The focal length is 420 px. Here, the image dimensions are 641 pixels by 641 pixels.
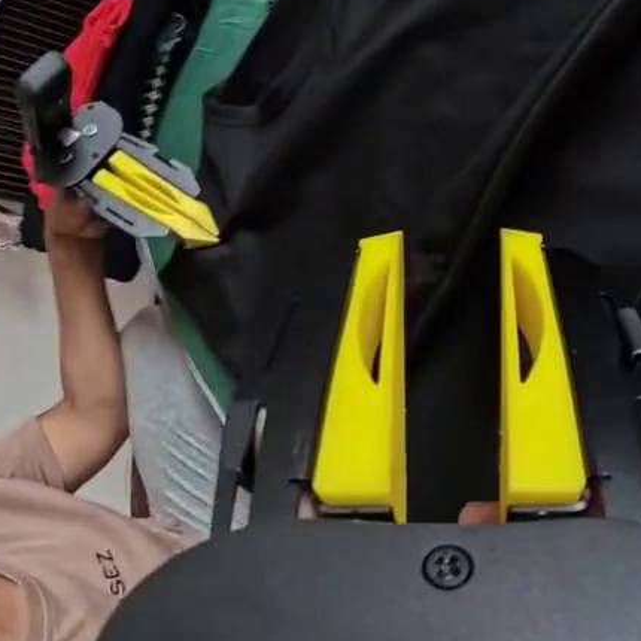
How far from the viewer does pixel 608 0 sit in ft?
0.356

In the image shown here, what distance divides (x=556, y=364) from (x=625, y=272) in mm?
84

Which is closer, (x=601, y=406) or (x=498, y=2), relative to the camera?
(x=601, y=406)

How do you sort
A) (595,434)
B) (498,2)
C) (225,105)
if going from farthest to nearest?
(225,105) > (498,2) > (595,434)

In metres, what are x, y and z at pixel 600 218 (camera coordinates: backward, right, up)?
(-0.127, 0.101, 0.036)

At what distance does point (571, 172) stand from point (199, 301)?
32.8 centimetres

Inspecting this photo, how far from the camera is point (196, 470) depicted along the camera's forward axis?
47.2cm

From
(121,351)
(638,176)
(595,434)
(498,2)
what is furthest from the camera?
(121,351)

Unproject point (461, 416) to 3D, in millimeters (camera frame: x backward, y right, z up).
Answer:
(-180, 60, -44)

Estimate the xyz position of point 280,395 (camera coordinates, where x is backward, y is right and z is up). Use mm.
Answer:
(-84, -8, -15)

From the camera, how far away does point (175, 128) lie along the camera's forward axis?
561 mm

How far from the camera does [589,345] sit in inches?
2.80

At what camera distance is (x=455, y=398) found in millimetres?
182

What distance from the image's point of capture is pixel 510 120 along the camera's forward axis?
15.2 centimetres

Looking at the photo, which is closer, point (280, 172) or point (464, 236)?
point (464, 236)

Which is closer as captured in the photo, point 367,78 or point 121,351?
point 367,78

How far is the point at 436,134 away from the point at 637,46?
0.347ft

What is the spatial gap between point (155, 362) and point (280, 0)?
1.255 ft

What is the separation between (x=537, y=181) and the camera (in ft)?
0.484

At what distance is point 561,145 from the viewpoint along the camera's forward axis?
0.138 m

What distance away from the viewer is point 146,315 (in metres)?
0.496

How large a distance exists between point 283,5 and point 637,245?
1.130ft

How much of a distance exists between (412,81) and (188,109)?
427 mm
